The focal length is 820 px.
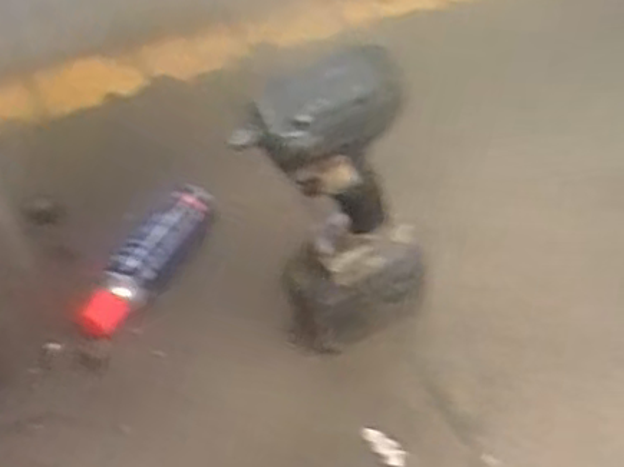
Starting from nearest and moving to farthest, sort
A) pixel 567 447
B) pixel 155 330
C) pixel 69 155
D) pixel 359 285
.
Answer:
pixel 567 447, pixel 359 285, pixel 155 330, pixel 69 155

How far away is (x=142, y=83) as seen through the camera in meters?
1.286

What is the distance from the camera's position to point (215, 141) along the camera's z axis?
116.9cm

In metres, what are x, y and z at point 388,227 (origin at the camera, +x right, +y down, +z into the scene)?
(0.067, -0.006, 0.729)

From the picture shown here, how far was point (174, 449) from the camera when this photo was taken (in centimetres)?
73.1

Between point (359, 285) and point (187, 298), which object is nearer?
point (359, 285)

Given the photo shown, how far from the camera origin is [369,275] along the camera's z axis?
73.7cm

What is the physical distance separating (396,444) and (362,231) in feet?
0.612

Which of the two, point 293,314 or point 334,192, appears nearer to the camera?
point 334,192

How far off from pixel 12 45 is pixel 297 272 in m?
0.767

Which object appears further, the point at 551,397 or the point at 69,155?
the point at 69,155

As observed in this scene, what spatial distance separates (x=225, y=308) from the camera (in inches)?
32.43

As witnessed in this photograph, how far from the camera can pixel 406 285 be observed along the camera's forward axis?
2.489 feet

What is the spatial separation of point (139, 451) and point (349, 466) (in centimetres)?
18.8

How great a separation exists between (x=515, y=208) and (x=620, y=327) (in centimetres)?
19.4

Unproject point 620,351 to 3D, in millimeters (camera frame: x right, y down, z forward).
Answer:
(271, 104, 721)

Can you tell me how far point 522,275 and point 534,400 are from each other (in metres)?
0.153

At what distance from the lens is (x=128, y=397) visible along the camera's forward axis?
768 millimetres

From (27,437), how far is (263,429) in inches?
8.29

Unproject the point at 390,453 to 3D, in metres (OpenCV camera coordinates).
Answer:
(0.066, 0.185, 0.690)

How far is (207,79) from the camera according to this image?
113.5cm

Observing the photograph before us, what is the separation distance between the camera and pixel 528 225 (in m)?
0.871

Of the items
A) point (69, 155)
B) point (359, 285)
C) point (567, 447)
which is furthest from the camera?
point (69, 155)
